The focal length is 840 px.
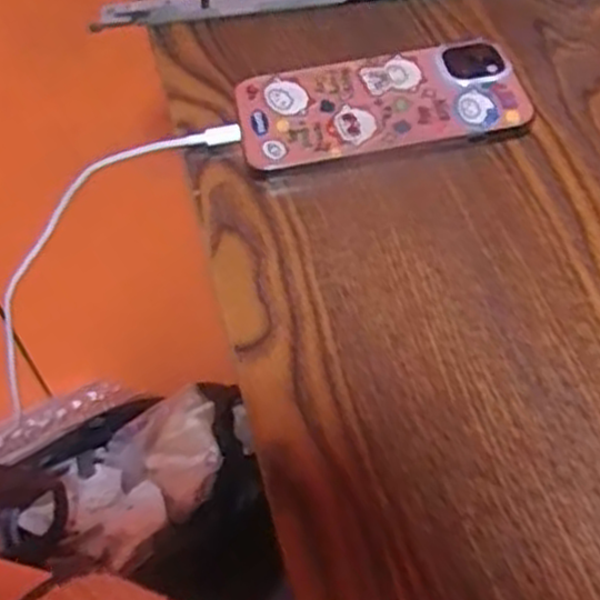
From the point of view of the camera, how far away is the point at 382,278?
14.65 inches

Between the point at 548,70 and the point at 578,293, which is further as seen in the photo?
the point at 548,70

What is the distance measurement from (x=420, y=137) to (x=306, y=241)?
0.259ft

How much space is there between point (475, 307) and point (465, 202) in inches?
2.23

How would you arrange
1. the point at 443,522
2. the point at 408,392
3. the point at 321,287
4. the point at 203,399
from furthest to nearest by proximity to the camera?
1. the point at 203,399
2. the point at 321,287
3. the point at 408,392
4. the point at 443,522

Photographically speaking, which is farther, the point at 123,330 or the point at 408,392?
the point at 123,330

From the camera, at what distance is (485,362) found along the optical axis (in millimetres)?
342

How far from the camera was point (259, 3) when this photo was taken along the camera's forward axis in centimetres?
48.5

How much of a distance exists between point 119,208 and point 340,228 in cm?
55.0

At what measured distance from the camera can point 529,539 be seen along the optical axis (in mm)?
300

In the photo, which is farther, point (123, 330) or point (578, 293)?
point (123, 330)

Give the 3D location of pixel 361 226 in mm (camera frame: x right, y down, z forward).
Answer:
(28, -34, 388)

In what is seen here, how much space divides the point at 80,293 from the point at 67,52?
35.9cm

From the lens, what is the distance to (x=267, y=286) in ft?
1.222

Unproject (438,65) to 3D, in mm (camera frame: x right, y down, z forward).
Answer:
(72, -122, 433)

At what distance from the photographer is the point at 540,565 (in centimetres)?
29.4

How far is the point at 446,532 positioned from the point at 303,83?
239 millimetres

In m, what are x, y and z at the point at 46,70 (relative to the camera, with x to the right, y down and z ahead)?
(-0.216, -0.195, 0.703)

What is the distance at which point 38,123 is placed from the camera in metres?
0.778

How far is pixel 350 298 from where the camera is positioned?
0.368 m

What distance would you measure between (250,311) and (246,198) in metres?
0.068

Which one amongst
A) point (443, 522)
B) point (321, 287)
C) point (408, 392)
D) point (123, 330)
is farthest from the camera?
point (123, 330)

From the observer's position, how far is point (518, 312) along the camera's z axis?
1.160ft
